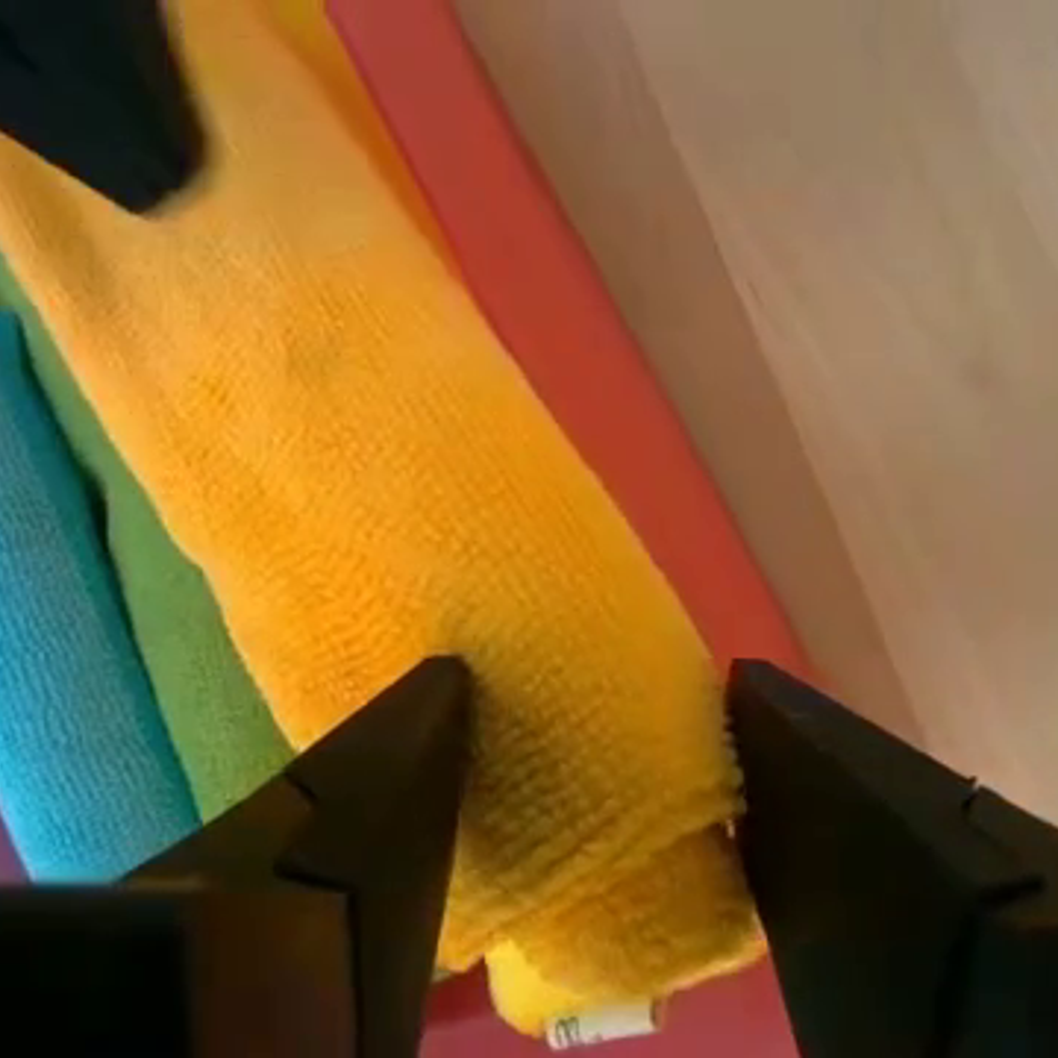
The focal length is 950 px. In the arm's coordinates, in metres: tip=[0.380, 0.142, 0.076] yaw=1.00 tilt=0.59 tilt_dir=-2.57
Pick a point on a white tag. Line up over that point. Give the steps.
White tag: pixel (642, 1012)
Where the gripper would land: (605, 704)
Offset right in the image ≈ 0.009 m
Offset up in the image ≈ -0.030 m
Image right, in the arm's axes = (cos(yaw), sin(yaw)) = (cos(1.00), sin(1.00)) = (0.540, 0.841)
Image up, in the arm's axes = (-sin(yaw), cos(yaw)) = (-0.841, 0.540)
Move = offset right × image right + offset up × image up = 0.009 × (0.540, 0.841) + (-0.030) × (-0.841, 0.540) = (0.030, -0.009) m
Target = tip + move = (0.380, 0.142) + (0.030, -0.009) = (0.410, 0.133) m
Distance to move = √(0.030² + (-0.009)²) = 0.031 m
Lined up to begin with (within 0.02 m)? 0.031 ≥ 0.02, so no
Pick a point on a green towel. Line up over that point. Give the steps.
Green towel: pixel (230, 747)
Where the gripper would land: (605, 704)
Offset right in the image ≈ -0.089 m
Offset up in the image ≈ -0.028 m
Image right, in the arm's axes = (cos(yaw), sin(yaw)) = (cos(1.00), sin(1.00)) = (0.540, 0.841)
Image up, in the arm's axes = (-sin(yaw), cos(yaw)) = (-0.841, 0.540)
Move = offset right × image right + offset up × image up = -0.089 × (0.540, 0.841) + (-0.028) × (-0.841, 0.540) = (-0.025, -0.090) m
Target = tip + move = (0.380, 0.142) + (-0.025, -0.090) = (0.355, 0.052) m
Distance to move = √((-0.025)² + (-0.090)²) = 0.093 m
Lined up to begin with (within 0.02 m)? 0.093 ≥ 0.02, so no
